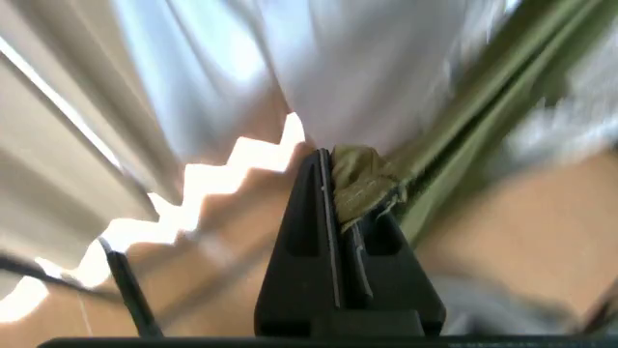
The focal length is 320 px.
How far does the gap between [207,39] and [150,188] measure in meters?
0.44

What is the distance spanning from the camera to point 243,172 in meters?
1.00

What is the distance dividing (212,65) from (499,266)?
88.2cm

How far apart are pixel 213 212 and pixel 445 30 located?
76.2cm

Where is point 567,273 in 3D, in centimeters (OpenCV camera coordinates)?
(72.6, 27.5, 84.9)

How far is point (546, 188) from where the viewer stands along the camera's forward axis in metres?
0.94

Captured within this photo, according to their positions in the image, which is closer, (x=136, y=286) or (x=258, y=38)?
(x=258, y=38)

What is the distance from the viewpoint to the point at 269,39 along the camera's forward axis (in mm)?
471

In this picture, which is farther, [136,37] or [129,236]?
[129,236]

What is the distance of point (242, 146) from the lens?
1.00 m

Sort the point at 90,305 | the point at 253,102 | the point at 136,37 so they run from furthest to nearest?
the point at 90,305
the point at 253,102
the point at 136,37

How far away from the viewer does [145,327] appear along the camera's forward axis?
0.77m

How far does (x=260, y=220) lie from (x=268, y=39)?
0.58 meters

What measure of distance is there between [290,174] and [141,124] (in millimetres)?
485

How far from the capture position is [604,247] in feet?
2.95

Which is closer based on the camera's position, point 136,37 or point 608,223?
point 136,37

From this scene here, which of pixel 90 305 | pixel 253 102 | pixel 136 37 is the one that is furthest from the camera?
pixel 90 305

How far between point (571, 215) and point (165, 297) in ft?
3.90

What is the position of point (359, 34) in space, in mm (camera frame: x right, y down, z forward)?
(77, -197, 441)

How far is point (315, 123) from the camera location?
59.1cm

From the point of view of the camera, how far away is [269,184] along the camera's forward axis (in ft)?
3.22

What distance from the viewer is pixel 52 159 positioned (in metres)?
0.59

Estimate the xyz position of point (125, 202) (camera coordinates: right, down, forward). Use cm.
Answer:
(-44.5, 7.1, 76.9)
